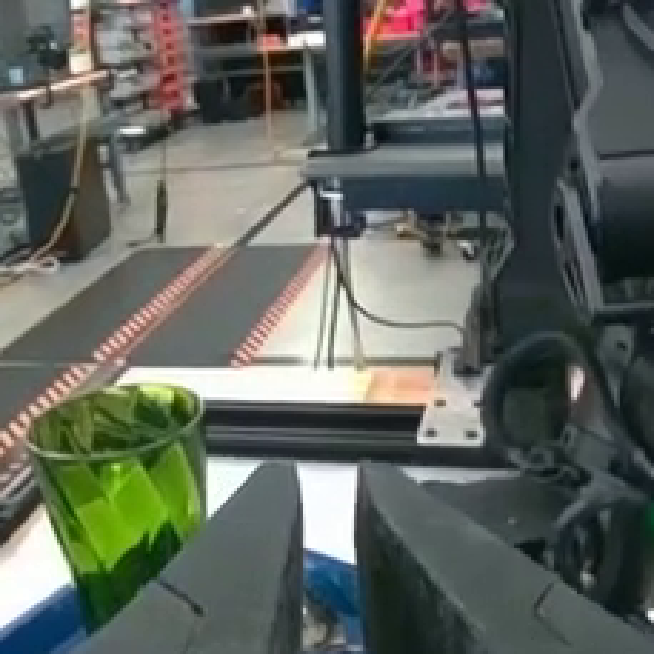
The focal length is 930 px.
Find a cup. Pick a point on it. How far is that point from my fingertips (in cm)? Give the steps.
Where the fingertips would meet: at (328, 501), depth ≈ 11.0 cm
Cup: at (121, 472), depth ≈ 46.7 cm
Forward = object depth − fingertip depth = 46.7 − 11.0 = 35.7 cm
Right of the fingertips ≈ -7.1 cm
Down from the fingertips ≈ 4.8 cm
Straight-line distance = √(forward² + right² + down²) = √(35.7² + (-7.1)² + 4.8²) = 36.7 cm
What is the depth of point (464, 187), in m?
1.11
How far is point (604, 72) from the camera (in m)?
0.38
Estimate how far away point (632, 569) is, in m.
0.37
